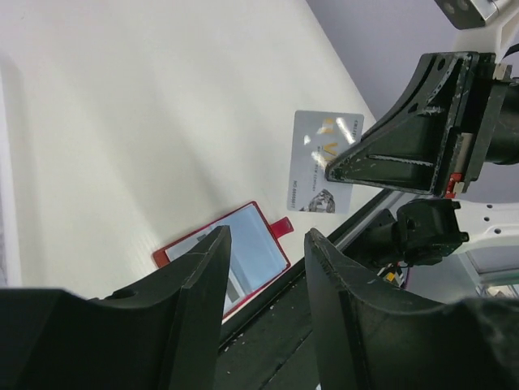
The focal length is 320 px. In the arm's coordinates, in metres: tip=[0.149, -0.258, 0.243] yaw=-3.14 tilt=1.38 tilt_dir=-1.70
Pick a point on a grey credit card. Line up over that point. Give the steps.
Grey credit card: at (323, 134)
Where the gripper would land: (140, 297)
Offset right in the image ≈ 0.070 m
Offset up in the image ≈ 0.105 m
Image right, in the arm's axes = (cos(yaw), sin(yaw)) = (cos(-3.14), sin(-3.14)) = (-1.000, -0.002)
Image up, in the arm's axes = (-sin(yaw), cos(yaw)) = (0.002, -1.000)
Move = offset right × image right + offset up × image up = 0.070 × (-1.000, -0.002) + 0.105 × (0.002, -1.000) = (-0.070, -0.105) m
New position = tip + move = (0.149, -0.258) + (-0.070, -0.105) = (0.079, -0.363) m
Distance to move = √((-0.070)² + (-0.105)²) = 0.126 m
Lined up to begin with (within 0.02 m)? 0.126 ≥ 0.02, so no
